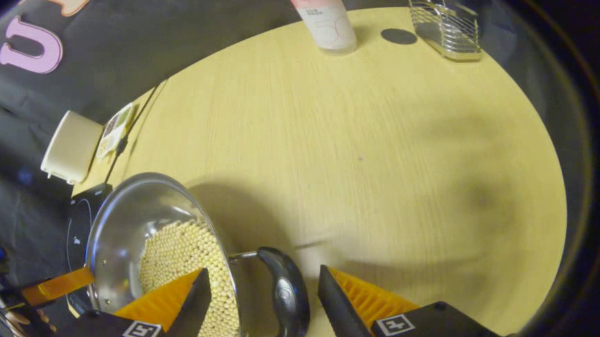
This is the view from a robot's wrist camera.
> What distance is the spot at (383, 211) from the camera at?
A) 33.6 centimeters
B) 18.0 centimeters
B) 18.0 centimeters
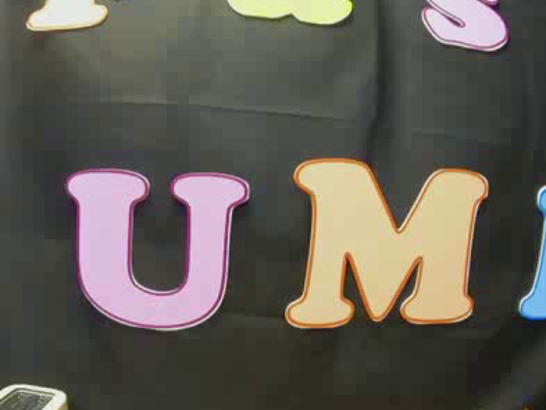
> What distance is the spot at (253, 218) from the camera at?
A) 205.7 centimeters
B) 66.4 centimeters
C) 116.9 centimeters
B) 66.4 centimeters
